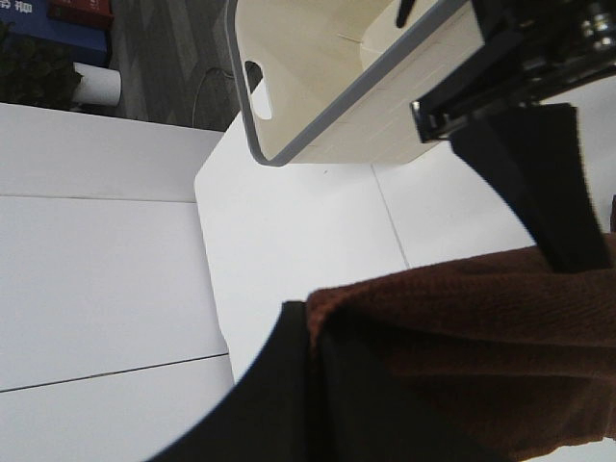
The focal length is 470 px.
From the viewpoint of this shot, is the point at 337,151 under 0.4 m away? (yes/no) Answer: No.
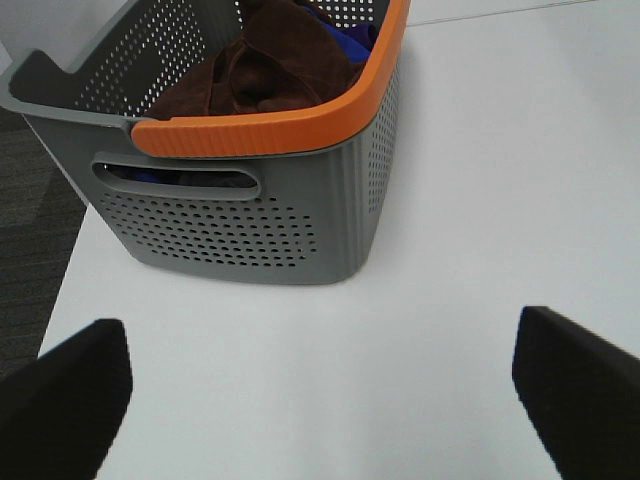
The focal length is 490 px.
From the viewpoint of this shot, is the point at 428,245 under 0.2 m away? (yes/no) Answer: No.
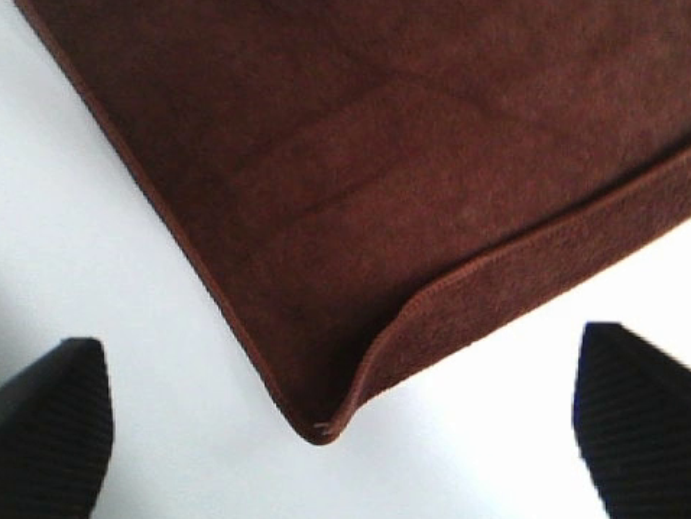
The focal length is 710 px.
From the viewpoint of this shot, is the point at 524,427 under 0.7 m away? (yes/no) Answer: Yes.
